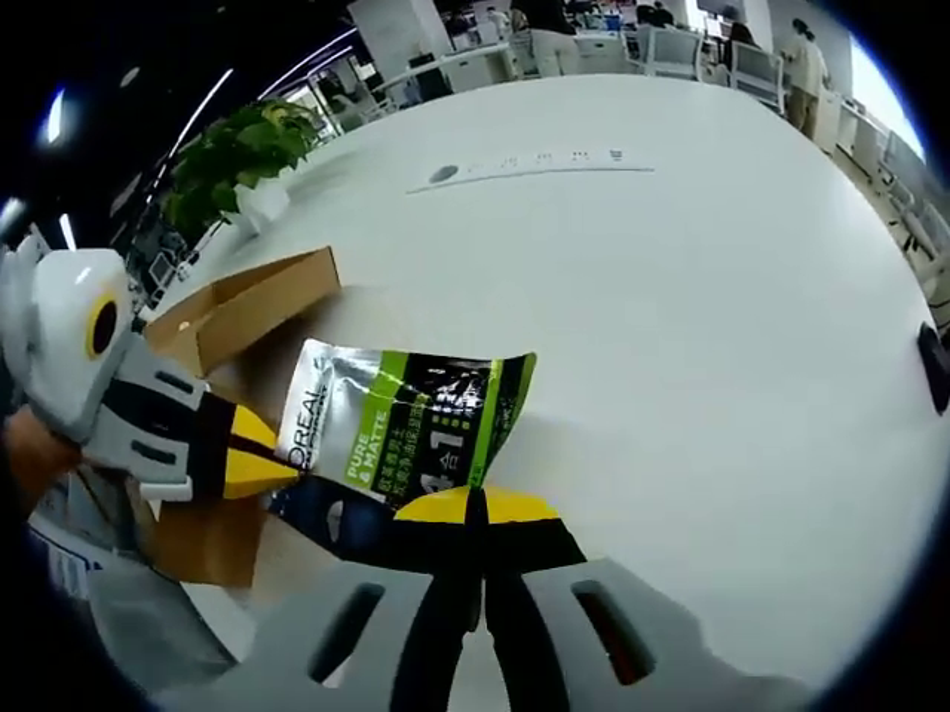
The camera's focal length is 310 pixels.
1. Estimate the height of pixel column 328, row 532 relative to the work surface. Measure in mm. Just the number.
28
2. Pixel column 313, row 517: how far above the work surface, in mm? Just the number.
30
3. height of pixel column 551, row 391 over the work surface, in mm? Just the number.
0
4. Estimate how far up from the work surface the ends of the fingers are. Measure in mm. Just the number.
28
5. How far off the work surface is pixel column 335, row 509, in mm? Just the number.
31
